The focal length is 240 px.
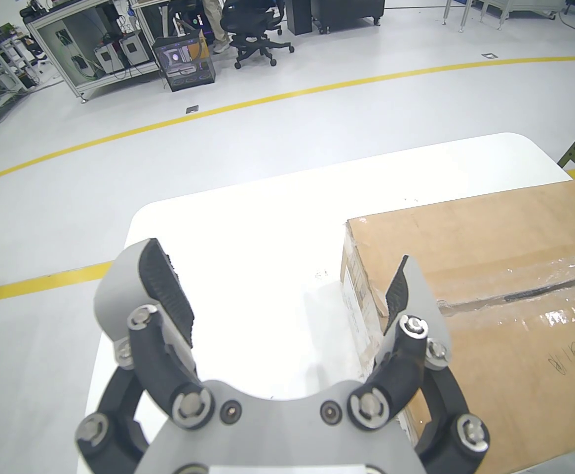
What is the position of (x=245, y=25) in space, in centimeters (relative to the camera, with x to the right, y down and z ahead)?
(-41.9, -208.9, 229.5)

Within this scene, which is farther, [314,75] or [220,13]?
[220,13]

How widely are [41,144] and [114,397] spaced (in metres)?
3.33

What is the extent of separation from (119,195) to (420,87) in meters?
2.47

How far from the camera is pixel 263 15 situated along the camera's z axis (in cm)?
228.8

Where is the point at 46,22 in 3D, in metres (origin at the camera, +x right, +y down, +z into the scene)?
(-2.425, -2.174, 2.050)

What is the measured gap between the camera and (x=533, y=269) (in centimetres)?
21.6

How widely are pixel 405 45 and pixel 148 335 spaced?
346.1 centimetres

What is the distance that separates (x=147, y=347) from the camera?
7.1cm

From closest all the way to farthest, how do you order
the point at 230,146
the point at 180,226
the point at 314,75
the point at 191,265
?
the point at 191,265
the point at 180,226
the point at 230,146
the point at 314,75

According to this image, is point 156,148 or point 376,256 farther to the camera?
point 156,148

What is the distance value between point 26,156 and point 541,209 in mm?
3433

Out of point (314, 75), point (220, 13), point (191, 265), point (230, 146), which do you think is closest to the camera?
point (191, 265)

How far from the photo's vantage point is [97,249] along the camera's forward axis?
130.6 cm

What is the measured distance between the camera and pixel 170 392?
6.2cm

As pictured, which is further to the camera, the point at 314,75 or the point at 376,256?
the point at 314,75

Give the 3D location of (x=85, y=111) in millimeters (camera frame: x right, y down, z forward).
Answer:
(-2188, -1364, 2424)

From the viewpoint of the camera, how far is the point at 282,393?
320 millimetres

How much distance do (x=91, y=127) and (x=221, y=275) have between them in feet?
9.06

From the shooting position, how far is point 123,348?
81mm

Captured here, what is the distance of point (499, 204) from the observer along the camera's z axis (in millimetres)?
261

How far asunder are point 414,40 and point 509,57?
0.97 metres

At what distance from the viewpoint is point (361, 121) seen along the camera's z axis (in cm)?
174.7
